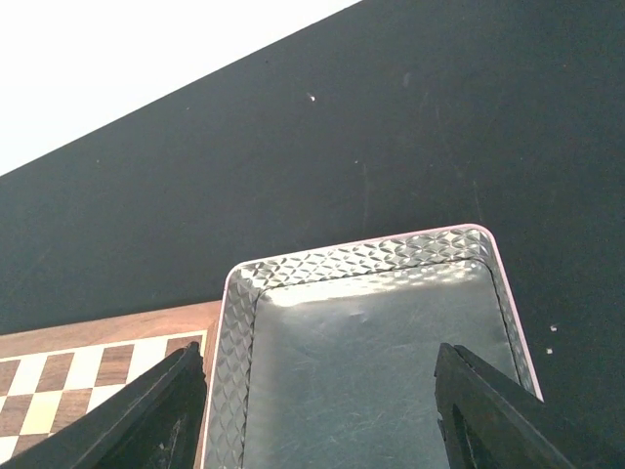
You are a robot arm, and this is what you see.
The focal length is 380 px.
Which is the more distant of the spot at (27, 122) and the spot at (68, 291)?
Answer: the spot at (27, 122)
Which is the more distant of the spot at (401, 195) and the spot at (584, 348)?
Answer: the spot at (401, 195)
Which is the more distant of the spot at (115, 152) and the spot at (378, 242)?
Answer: the spot at (115, 152)
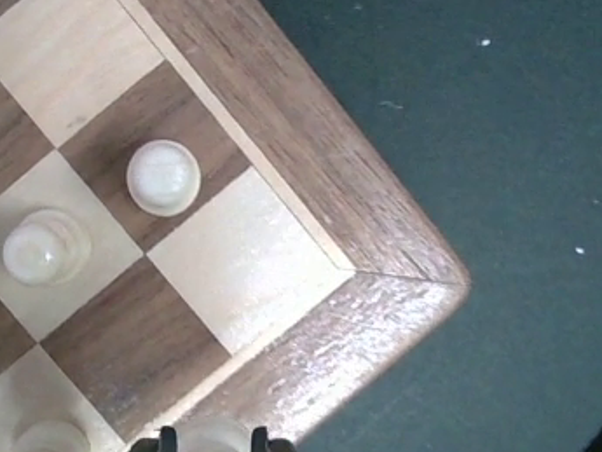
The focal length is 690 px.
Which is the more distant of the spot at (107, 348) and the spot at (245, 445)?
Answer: the spot at (107, 348)
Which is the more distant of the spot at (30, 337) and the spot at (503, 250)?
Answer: the spot at (503, 250)
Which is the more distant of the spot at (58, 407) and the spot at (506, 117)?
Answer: the spot at (506, 117)
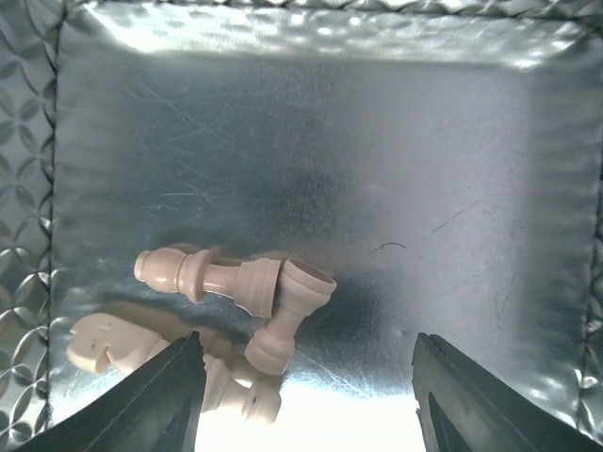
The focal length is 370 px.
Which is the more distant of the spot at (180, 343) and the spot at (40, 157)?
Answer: the spot at (40, 157)
